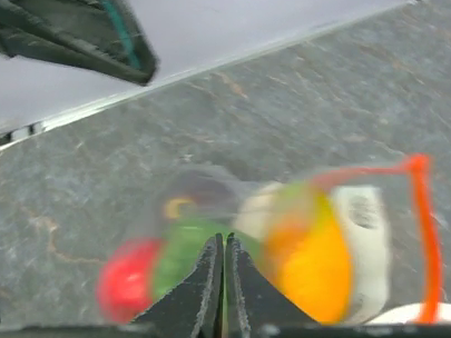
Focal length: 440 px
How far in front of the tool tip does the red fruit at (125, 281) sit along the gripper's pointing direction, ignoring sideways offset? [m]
I'd say 0.084 m.
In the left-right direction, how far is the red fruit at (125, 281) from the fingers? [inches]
Just about 3.1 in left.
